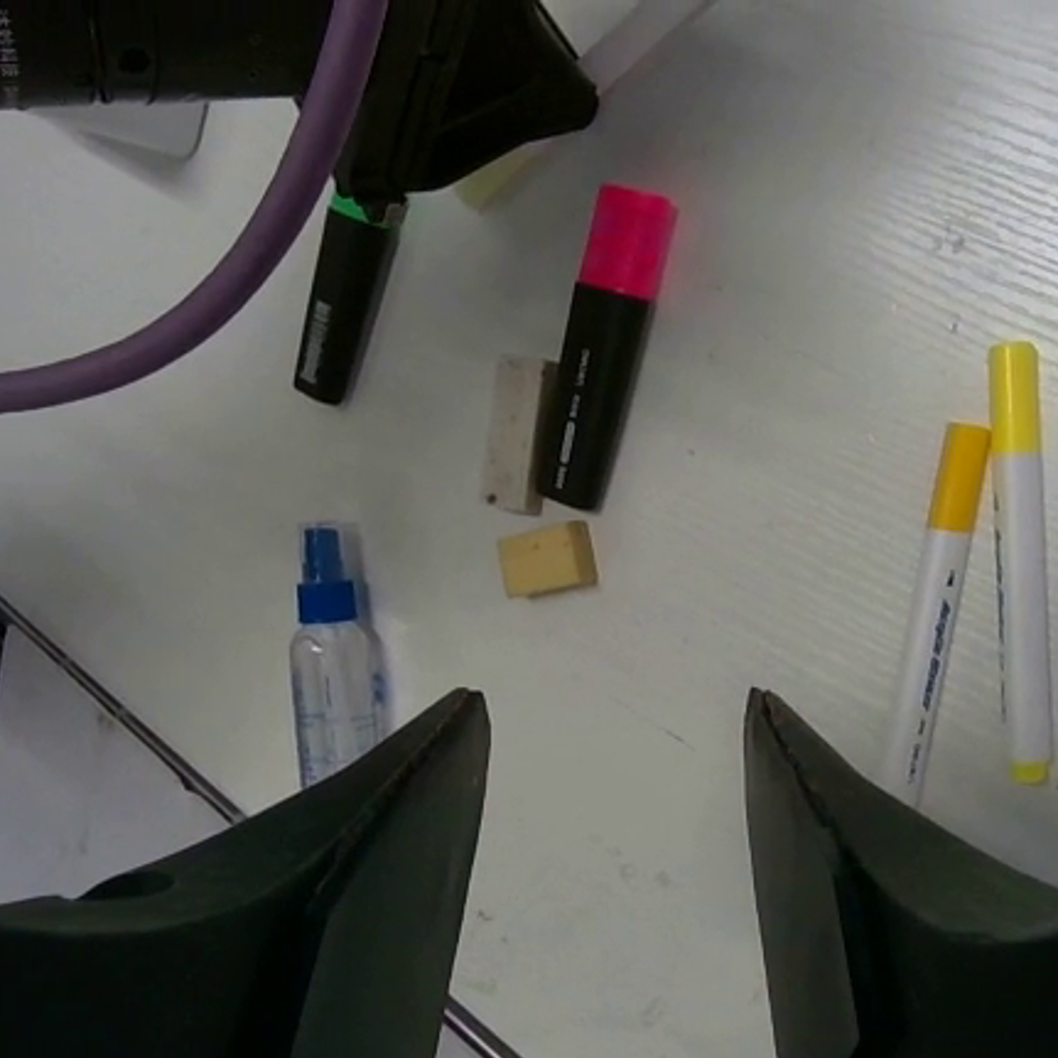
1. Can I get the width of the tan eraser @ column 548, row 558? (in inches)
0.9
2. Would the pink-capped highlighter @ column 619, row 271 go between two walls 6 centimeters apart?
Yes
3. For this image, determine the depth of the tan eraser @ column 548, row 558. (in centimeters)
33.6
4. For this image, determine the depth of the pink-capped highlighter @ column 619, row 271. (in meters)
0.309
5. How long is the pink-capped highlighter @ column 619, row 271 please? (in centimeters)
10.3
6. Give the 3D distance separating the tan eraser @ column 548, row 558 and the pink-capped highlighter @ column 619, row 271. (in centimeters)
9.9
